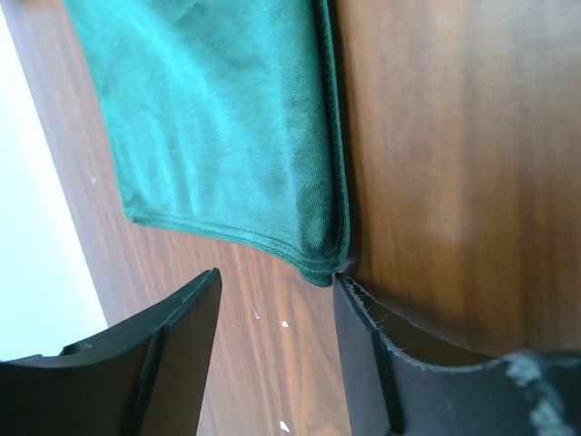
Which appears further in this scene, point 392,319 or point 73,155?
point 73,155

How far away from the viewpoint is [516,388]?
0.117 feet

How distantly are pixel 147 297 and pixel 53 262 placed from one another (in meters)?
0.33

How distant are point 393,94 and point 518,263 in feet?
0.20

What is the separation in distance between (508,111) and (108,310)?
58.2 centimetres

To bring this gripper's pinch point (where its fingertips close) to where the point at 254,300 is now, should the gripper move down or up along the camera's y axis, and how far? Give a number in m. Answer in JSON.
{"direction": "down", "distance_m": 0.022}

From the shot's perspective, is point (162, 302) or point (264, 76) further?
point (264, 76)

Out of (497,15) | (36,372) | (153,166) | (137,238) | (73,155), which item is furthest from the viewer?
(73,155)

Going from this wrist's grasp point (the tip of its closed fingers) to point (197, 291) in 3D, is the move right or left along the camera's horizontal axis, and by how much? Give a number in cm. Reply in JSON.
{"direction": "left", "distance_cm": 2.4}

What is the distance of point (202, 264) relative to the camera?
24.0 cm

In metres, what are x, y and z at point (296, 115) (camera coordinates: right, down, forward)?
(0.000, -0.038, 0.127)

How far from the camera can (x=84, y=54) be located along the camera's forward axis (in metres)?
0.28

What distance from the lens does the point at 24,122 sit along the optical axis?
530mm

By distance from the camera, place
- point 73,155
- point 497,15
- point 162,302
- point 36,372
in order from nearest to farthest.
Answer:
point 36,372
point 497,15
point 162,302
point 73,155

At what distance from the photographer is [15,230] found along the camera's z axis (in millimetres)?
539

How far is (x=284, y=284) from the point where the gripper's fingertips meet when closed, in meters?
0.03

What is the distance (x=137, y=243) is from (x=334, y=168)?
0.26 metres

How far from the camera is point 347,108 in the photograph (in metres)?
0.12

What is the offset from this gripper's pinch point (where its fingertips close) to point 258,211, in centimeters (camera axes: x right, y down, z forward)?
(-1.0, -2.9, 2.4)

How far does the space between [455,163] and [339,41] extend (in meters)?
0.06

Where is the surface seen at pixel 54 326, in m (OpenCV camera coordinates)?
(-0.406, 0.178, 0.588)

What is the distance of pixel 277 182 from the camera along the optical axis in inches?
6.07

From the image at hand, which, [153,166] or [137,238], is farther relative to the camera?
[137,238]

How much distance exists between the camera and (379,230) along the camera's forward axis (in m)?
0.13

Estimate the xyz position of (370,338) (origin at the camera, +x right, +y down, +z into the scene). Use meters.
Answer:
(0.017, 0.027, 0.082)

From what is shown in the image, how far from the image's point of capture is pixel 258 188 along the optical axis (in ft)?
0.55

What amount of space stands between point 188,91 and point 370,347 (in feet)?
0.52
